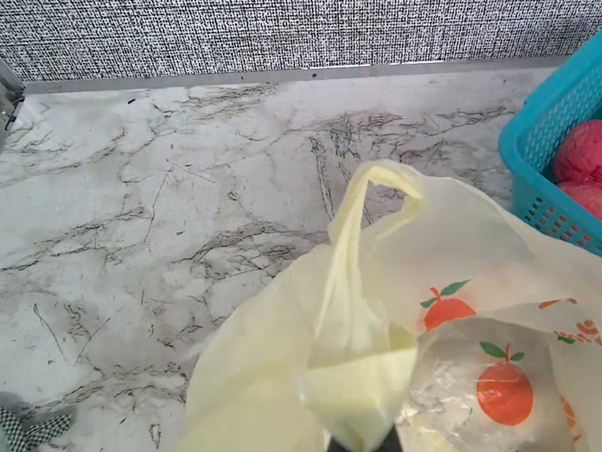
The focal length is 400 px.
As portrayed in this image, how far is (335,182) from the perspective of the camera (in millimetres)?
400

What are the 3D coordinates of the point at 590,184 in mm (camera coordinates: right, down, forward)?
(271, -36, 341)

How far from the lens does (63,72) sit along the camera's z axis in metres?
0.51

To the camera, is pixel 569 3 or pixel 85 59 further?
pixel 85 59

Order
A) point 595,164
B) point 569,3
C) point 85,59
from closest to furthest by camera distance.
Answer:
point 595,164 < point 569,3 < point 85,59

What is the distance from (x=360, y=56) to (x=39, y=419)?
449mm

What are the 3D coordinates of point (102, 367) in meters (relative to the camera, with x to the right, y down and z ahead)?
(-0.152, 0.101, 0.351)

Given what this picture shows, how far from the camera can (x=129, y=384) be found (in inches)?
13.53

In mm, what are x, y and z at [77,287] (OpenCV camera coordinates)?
(-188, 47, 382)

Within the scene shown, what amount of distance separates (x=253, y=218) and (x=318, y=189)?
0.221ft

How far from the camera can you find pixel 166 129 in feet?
1.47

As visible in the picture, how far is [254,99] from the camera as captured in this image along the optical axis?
0.46 m

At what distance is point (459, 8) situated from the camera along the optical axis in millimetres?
430

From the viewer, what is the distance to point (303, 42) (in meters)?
0.47

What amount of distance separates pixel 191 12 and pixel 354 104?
204 millimetres

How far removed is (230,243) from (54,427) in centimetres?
17.3

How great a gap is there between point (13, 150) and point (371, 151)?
1.212 ft

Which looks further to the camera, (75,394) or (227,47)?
(227,47)

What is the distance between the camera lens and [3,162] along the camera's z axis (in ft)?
1.47

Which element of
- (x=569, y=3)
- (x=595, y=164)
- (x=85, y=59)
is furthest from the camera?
(x=85, y=59)

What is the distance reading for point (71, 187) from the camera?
0.43 meters

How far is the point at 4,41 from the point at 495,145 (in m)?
0.55

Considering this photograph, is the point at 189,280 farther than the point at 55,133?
No
